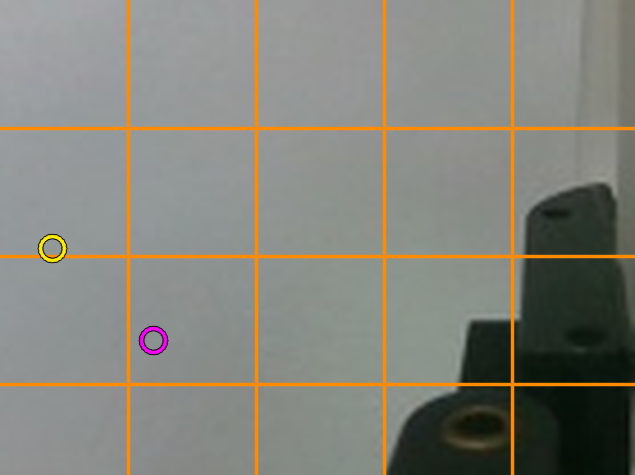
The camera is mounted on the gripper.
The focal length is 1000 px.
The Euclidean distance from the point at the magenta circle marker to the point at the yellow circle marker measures 32 millimetres.
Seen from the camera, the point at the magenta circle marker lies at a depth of 206 millimetres.
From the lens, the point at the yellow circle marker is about 221 millimetres away.
